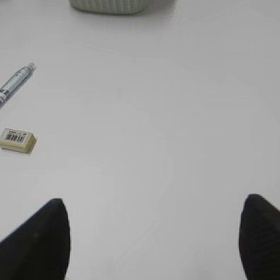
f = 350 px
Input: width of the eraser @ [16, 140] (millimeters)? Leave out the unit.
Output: 23
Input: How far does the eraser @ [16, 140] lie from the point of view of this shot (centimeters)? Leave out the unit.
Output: 38.1
